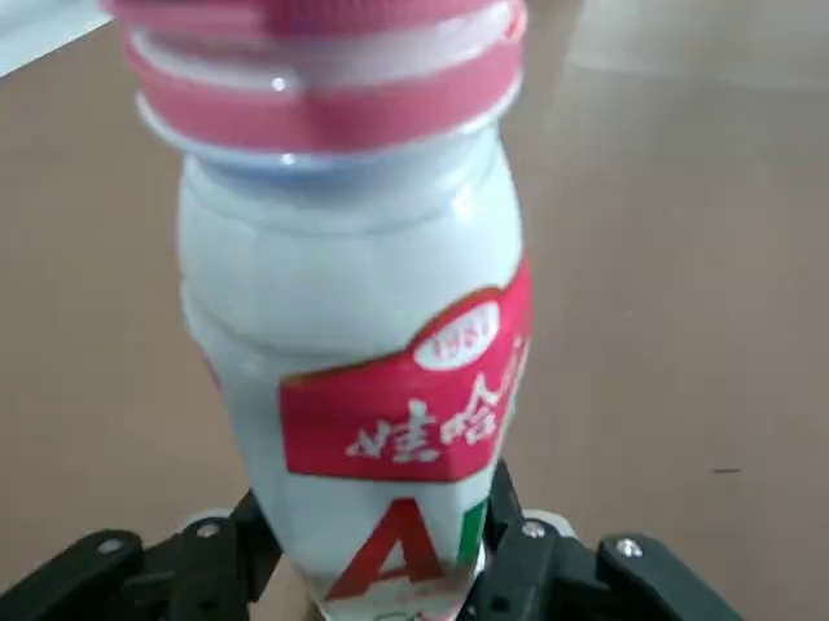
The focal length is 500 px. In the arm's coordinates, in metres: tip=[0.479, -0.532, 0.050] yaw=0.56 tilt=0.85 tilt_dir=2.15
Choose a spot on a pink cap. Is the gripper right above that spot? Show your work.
Pink cap: at (317, 66)
Spot straight below the gripper: (401, 534)
Error right in the image ≈ 0.005 m (as if seen from straight overhead; perspective puts the point's pixel left of the landing spot)
Error up in the image ≈ -0.018 m (as if seen from straight overhead; perspective puts the point's pixel above the landing spot)
Image right, in the arm's axes = (cos(yaw), sin(yaw)) = (cos(0.56), sin(0.56)) = (0.847, 0.531)
Image up, in the arm's axes = (-sin(yaw), cos(yaw)) = (-0.531, 0.847)
Move = error right * image right + error up * image up = 0.005 * (0.847, 0.531) + (-0.018) * (-0.531, 0.847) = (0.014, -0.013) m
Target = tip + move = (0.479, -0.532) + (0.014, -0.013) = (0.493, -0.545) m
Length of the move = sqrt(0.014^2 + (-0.013)^2) = 0.019 m
Lined up (within 0.02 m)? 0.019 < 0.02, so yes
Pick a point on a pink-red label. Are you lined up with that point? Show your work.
Pink-red label: at (415, 414)
Spot straight below the gripper: (401, 534)
Error right in the image ≈ 0.012 m
Error up in the image ≈ -0.031 m (as if seen from straight overhead; perspective puts the point's pixel above the landing spot)
Image right, in the arm's axes = (cos(yaw), sin(yaw)) = (cos(0.56), sin(0.56)) = (0.847, 0.531)
Image up, in the arm's axes = (-sin(yaw), cos(yaw)) = (-0.531, 0.847)
Move = error right * image right + error up * image up = 0.012 * (0.847, 0.531) + (-0.031) * (-0.531, 0.847) = (0.027, -0.020) m
Target = tip + move = (0.479, -0.532) + (0.027, -0.020) = (0.506, -0.552) m
Length of the move = sqrt(0.027^2 + (-0.020)^2) = 0.034 m
Lined up (within 0.02 m)? 0.034 >= 0.02, so no
